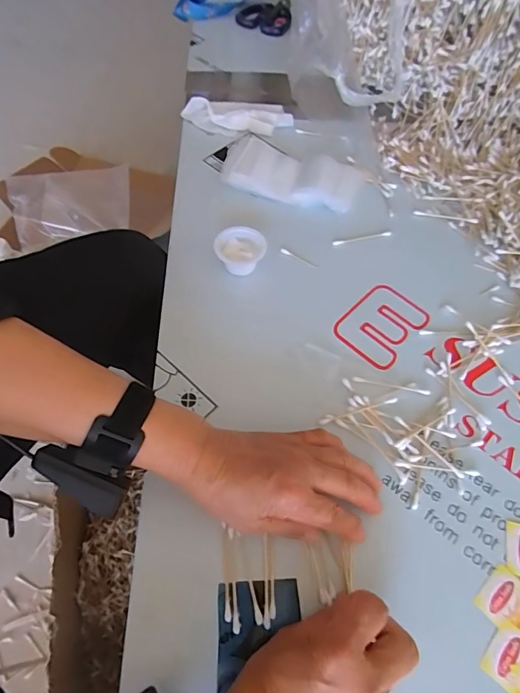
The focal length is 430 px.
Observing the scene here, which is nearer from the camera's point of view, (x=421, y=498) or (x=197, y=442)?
(x=197, y=442)

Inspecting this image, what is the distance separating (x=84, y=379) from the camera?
11.49 inches

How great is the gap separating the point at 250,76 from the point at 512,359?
0.576 metres

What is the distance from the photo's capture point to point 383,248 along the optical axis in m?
0.501

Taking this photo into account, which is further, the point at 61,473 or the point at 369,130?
the point at 369,130

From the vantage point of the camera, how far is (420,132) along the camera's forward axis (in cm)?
58.4

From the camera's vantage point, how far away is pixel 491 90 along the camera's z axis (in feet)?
1.868

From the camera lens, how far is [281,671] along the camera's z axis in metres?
0.250

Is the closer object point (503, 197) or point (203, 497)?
point (203, 497)

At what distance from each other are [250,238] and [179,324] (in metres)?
0.122

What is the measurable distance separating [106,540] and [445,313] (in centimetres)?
60.6

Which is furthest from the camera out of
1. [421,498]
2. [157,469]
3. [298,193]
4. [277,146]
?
[277,146]

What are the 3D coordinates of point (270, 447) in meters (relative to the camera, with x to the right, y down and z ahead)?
(0.008, 0.075, 0.321)

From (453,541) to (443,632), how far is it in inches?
2.54

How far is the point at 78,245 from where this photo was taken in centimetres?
44.0

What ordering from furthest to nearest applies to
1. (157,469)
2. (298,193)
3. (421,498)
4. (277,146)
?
(277,146)
(298,193)
(421,498)
(157,469)

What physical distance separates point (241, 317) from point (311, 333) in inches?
2.92

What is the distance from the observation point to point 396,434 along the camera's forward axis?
382 mm

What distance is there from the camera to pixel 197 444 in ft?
1.018

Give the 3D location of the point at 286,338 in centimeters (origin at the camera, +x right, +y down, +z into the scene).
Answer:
(2.7, -0.8, 43.3)

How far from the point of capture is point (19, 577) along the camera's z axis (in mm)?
708

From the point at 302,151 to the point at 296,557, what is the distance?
1.594 feet

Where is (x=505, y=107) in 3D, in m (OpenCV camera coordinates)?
(0.317, -0.309, 0.557)
